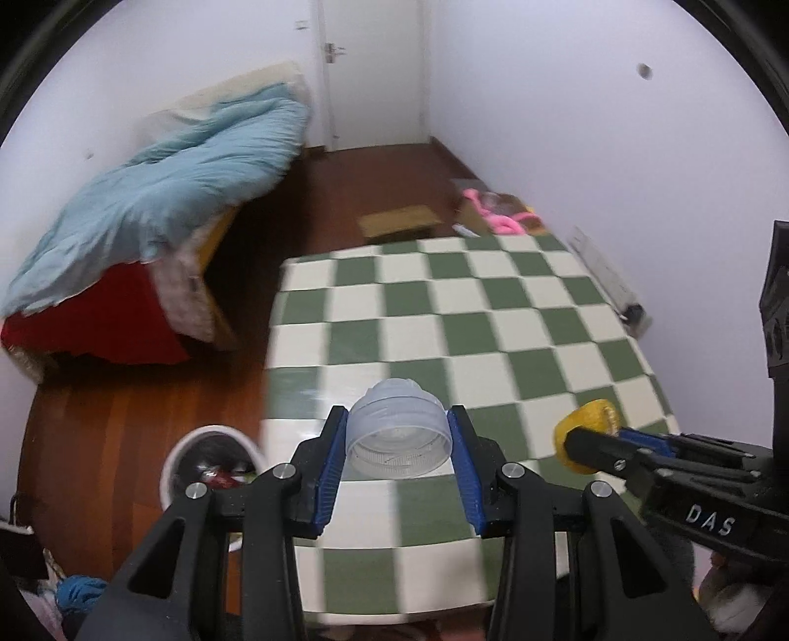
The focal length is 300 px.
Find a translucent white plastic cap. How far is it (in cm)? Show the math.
Pixel: (399, 435)
Opposite edges: (346, 429), (448, 429)
Apparent size = 448 - 346 = 102 px
True size ≈ 3.8 cm
Distance = focal length · true size / apparent size = 300 · 3.8 / 102 = 11.2 cm
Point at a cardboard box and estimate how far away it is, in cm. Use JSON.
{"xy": [399, 222], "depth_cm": 103.4}
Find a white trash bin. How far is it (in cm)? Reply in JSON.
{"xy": [210, 466], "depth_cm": 53.0}
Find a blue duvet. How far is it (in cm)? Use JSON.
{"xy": [162, 197], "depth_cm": 49.4}
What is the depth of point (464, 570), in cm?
22.9
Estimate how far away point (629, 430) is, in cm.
13.2
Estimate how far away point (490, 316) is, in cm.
43.6
